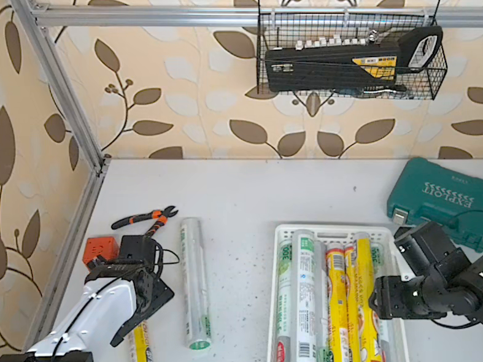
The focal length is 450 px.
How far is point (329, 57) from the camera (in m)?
0.827
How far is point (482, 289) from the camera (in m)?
0.534
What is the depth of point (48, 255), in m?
1.059
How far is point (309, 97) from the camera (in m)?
1.112
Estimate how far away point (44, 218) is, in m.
1.017
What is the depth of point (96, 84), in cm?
108.6
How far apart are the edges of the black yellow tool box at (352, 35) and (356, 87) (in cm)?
9.5
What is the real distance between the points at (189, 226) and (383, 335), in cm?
49.3
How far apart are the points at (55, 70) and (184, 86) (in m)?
0.287
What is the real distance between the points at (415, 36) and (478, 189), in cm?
44.9
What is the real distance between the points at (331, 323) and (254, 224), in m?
0.315
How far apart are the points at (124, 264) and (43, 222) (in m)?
0.428
